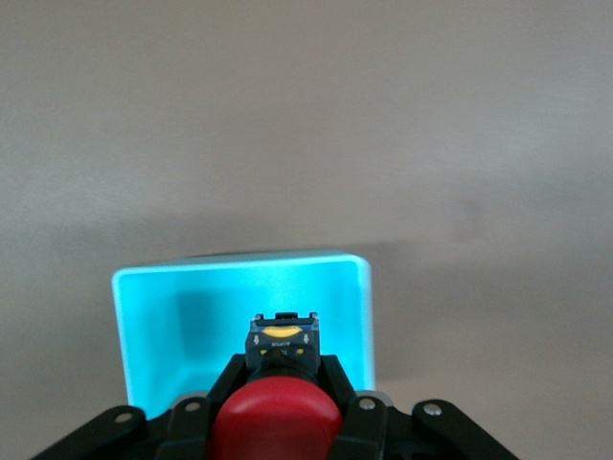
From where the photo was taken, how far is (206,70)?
26.3 centimetres

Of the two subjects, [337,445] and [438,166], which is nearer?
[337,445]

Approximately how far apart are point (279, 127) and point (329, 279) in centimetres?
11.7

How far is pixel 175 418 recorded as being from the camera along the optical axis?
0.097 metres

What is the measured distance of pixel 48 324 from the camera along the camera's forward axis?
283mm

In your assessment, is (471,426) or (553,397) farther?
(553,397)

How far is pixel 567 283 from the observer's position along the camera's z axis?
282mm

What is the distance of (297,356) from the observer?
128mm

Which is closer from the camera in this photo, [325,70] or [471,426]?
[471,426]

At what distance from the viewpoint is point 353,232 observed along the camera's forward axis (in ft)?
0.905

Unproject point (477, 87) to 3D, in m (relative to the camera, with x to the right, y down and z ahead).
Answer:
(0.121, -0.105, 0.265)

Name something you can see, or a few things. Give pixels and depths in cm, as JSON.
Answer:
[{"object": "red button", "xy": [276, 420], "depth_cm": 9.6}]

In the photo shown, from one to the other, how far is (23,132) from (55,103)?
0.032 metres

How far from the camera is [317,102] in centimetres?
26.5

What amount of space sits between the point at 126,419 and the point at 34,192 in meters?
0.247

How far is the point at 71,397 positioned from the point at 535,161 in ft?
1.307

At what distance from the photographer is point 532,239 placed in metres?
0.277

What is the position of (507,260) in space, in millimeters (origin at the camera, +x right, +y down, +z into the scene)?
(150, 20, 279)
